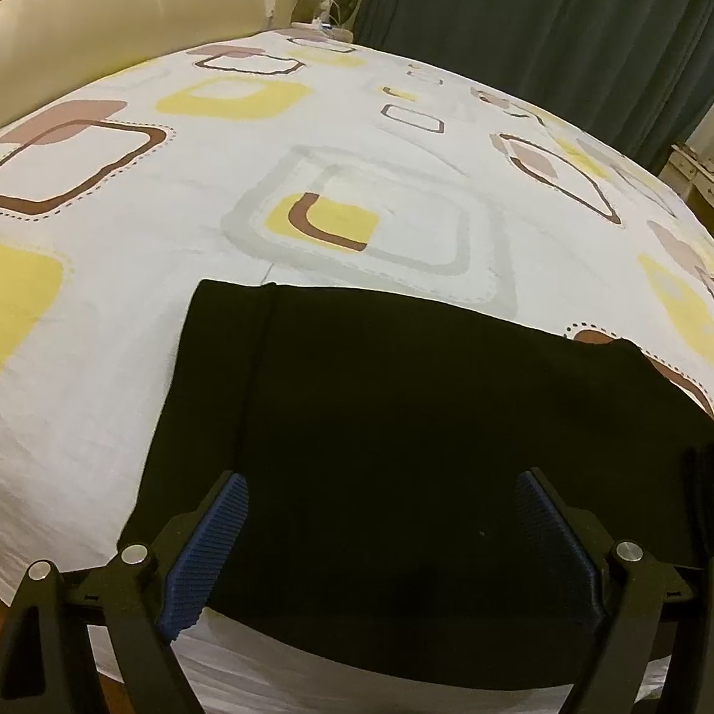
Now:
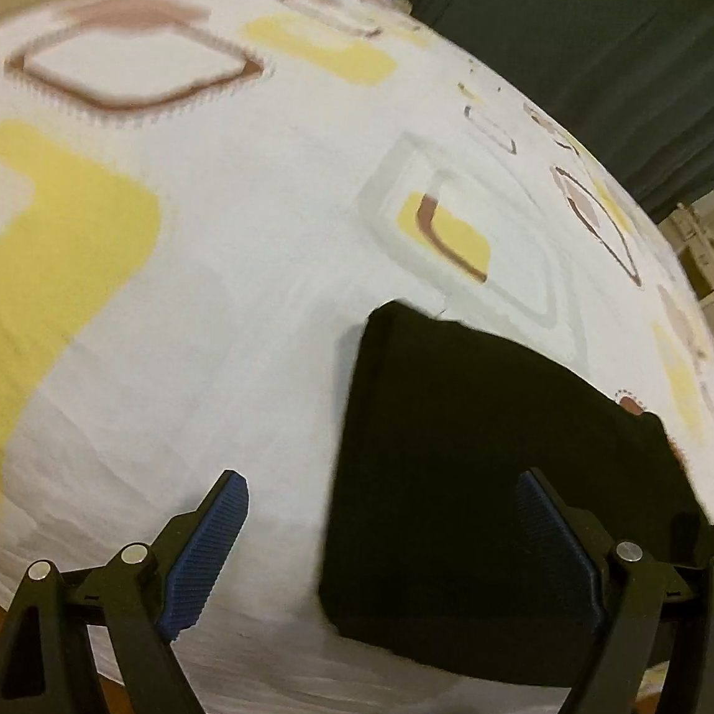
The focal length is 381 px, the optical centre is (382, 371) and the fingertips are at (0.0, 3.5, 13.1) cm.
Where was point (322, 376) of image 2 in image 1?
[161, 357]
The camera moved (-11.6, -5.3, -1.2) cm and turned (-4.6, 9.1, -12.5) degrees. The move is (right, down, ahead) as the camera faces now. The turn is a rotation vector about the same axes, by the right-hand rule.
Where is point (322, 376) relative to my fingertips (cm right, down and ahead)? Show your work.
In image 1: (161, 357)
Lens distortion: too large to triangulate
Depth by eye ≈ 17.5 cm
Right of the camera = (x - centre x) · depth / focal length = (322 - 382) · 17.5 / 381 = -2.8 cm
Down from the camera = (y - centre y) · depth / focal length = (376 - 371) · 17.5 / 381 = 0.2 cm
From the fingertips = (right, down, depth) - fingertips = (-2.8, 0.2, 17.5) - (0.0, 3.5, 13.1) = (-2.8, -3.3, 4.4) cm
Between the fingers? no
